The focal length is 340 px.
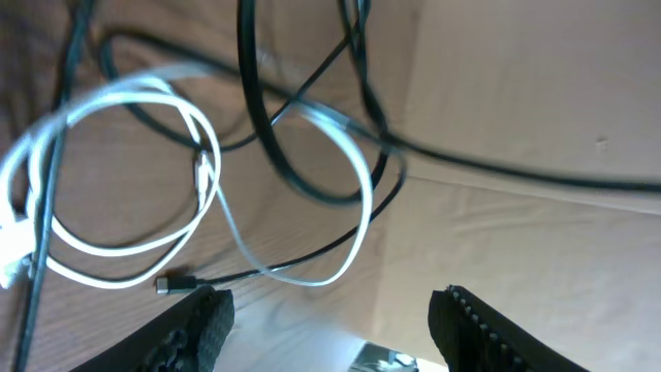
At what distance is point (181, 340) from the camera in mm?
73

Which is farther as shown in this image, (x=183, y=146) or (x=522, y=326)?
(x=522, y=326)

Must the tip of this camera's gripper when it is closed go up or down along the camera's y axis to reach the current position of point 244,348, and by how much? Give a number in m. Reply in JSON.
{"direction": "down", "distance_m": 0.114}

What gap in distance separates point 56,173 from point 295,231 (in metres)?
0.238

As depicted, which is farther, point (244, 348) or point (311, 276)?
point (311, 276)

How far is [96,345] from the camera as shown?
17.2 cm

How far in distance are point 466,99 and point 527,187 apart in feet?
0.704

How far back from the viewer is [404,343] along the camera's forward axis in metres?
0.796

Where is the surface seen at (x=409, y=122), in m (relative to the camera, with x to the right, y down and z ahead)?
(0.171, -0.143, 0.749)

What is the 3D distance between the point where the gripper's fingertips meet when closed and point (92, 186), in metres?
0.132

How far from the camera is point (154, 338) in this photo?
0.210 ft

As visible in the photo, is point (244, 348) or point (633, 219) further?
point (633, 219)

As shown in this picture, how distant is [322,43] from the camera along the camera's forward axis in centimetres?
33.9

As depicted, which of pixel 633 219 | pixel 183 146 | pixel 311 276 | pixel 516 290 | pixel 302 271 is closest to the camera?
pixel 183 146

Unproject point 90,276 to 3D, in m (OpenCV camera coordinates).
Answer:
(-0.119, 0.044, 0.163)

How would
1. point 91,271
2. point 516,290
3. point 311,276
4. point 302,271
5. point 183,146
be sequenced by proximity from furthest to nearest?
point 516,290 → point 311,276 → point 302,271 → point 183,146 → point 91,271

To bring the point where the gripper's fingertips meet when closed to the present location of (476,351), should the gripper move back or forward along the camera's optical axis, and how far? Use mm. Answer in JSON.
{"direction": "back", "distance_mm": 18}

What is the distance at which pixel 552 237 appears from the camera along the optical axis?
0.649m

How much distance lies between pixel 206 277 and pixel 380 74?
1.356 ft

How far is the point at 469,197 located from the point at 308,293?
1.455 feet

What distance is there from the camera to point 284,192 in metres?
0.322

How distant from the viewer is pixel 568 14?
0.610 meters

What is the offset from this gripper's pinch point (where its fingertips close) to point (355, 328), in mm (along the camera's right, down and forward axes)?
(47, 255, 588)

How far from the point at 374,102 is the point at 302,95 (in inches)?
9.17

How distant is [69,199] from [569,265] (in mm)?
770

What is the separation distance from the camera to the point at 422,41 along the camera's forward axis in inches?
28.44

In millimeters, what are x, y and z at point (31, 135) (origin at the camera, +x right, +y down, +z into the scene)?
(-119, -20, 131)
